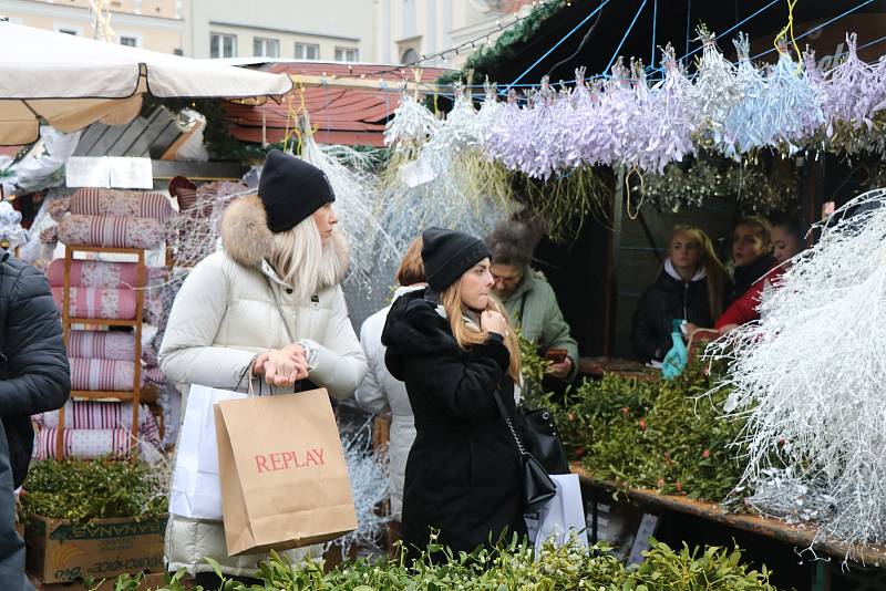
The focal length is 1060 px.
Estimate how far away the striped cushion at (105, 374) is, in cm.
517.6
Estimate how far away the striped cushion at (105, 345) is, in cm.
524.6
